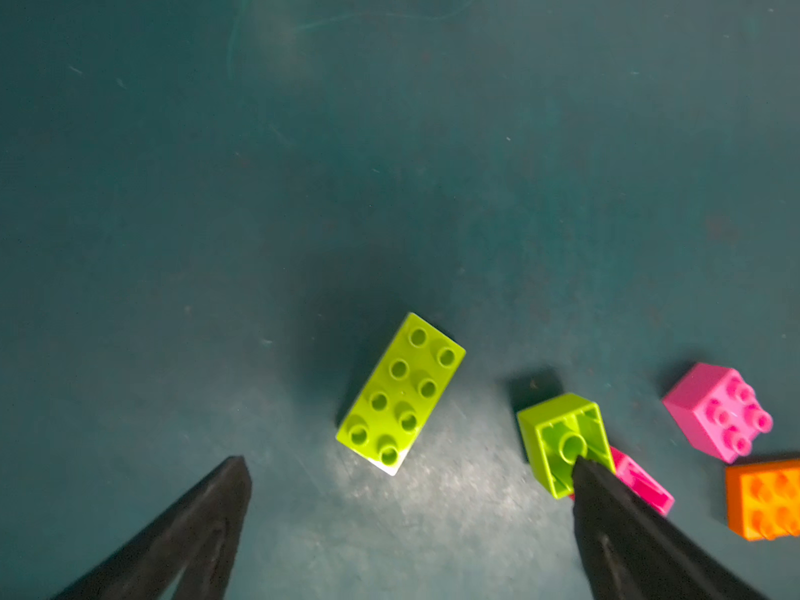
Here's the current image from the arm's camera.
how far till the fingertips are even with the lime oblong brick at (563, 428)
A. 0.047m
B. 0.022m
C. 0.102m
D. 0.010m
A
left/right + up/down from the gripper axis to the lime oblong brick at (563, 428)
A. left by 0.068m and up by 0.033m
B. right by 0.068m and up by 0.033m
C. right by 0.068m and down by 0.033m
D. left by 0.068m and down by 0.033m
C
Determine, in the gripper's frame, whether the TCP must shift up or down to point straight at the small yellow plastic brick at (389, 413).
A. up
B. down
B
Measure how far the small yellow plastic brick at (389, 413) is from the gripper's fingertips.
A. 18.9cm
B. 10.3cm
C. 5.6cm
C
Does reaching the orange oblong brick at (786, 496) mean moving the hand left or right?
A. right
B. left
A
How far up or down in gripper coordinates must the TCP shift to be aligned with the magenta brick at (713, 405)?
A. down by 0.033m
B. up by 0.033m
A
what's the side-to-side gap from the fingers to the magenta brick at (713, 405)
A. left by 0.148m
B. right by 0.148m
B
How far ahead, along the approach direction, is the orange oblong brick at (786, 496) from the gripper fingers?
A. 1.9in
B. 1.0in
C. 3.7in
A
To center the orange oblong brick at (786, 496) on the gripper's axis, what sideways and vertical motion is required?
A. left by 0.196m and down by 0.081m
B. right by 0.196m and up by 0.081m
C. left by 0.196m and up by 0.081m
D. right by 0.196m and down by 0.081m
D
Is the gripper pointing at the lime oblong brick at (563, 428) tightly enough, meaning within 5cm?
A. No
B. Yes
A
